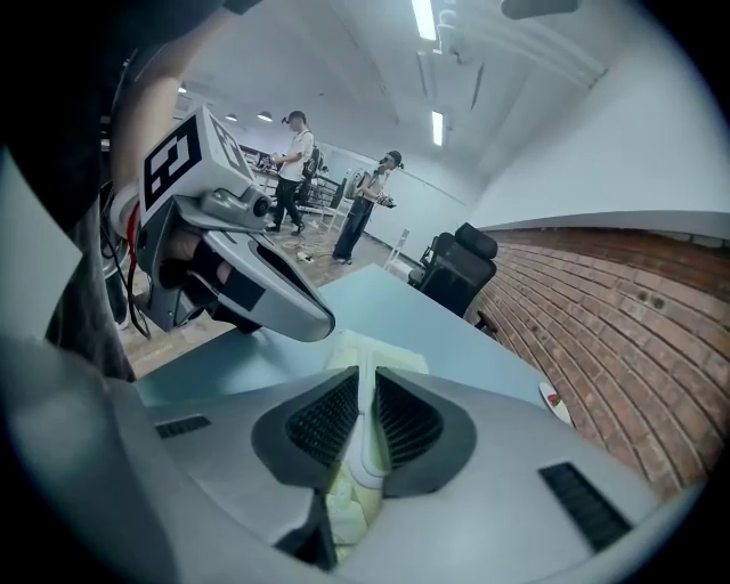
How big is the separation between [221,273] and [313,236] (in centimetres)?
300.7

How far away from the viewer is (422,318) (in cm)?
38.9

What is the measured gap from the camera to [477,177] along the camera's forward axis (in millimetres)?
3424

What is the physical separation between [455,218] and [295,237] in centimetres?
373.6

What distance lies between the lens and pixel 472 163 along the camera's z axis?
10.996 feet

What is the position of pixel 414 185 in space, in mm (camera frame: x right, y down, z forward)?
(1217, -2666, 4044)

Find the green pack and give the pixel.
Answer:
(351, 349)

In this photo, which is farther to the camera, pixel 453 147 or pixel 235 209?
pixel 453 147

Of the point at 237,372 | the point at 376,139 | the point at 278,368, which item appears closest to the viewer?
the point at 237,372

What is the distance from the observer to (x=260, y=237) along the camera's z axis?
146mm

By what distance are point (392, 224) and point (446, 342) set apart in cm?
458.5

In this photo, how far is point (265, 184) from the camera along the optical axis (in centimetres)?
266.9

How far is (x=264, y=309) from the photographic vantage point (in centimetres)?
10.0

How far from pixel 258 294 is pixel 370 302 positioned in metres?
0.259

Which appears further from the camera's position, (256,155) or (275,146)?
(275,146)

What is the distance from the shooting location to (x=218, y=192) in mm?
91

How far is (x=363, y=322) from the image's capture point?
28.0 centimetres

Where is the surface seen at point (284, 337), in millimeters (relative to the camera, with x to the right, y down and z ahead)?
(-96, 57, 183)
